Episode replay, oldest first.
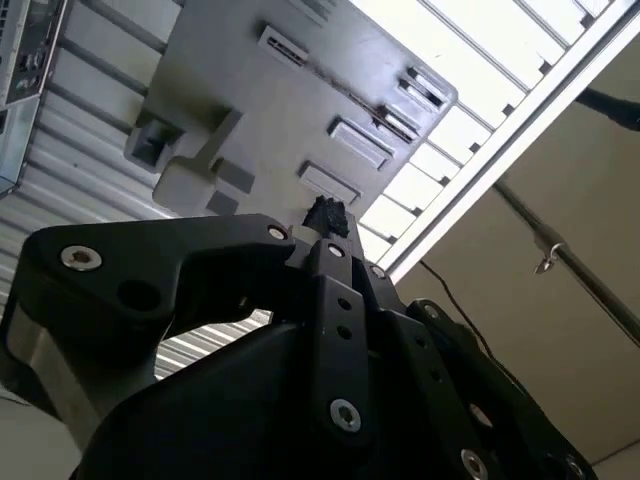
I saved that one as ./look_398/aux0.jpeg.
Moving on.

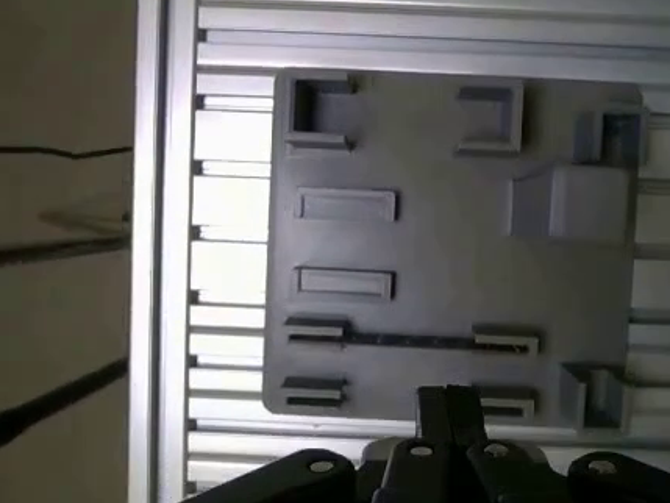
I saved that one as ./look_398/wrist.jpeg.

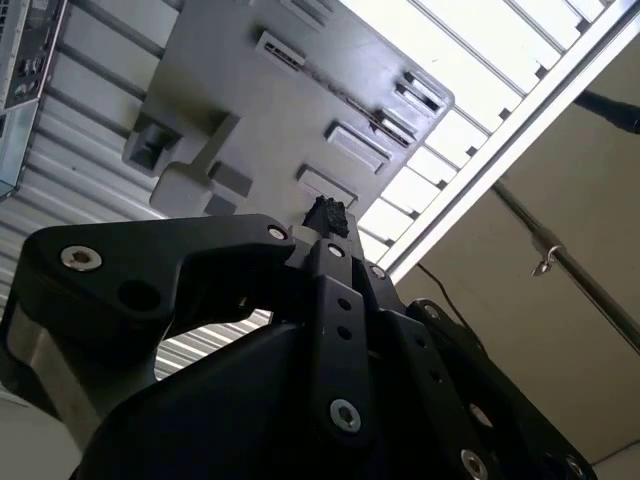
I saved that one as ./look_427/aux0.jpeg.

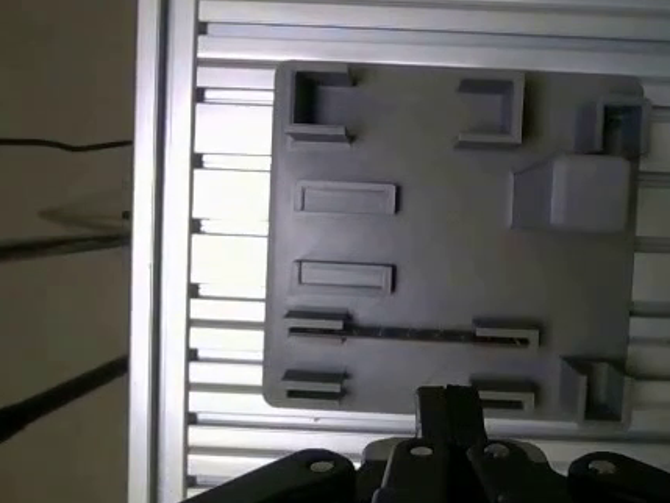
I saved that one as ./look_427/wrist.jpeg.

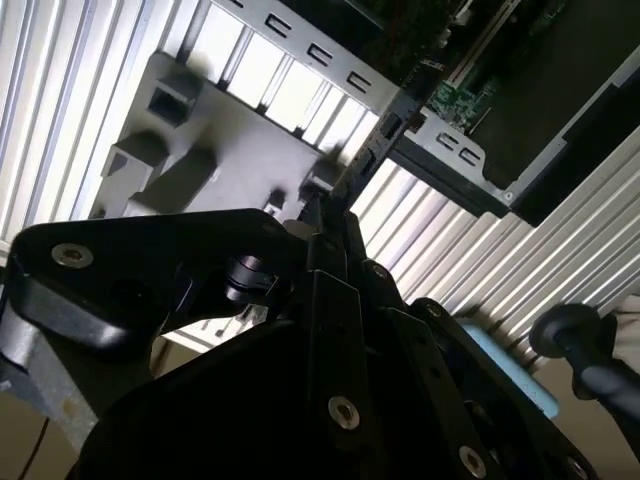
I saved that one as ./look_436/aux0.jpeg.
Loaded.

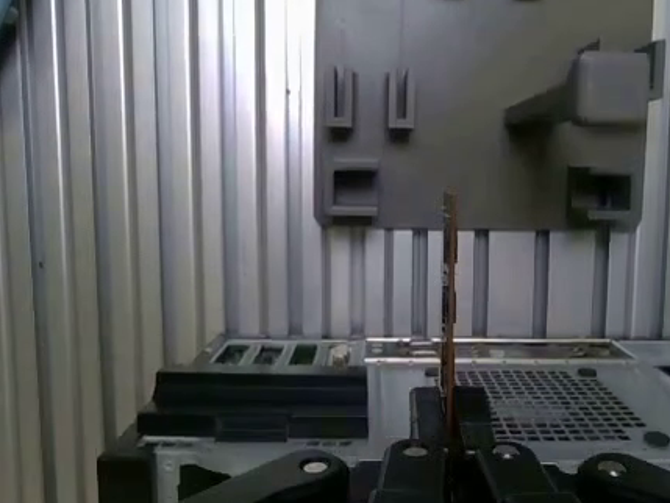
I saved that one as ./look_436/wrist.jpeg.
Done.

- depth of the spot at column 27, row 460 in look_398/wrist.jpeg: 124.0cm
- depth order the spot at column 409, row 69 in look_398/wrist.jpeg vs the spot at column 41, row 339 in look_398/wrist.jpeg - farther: the spot at column 41, row 339 in look_398/wrist.jpeg
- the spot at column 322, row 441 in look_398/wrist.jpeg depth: 38.5cm
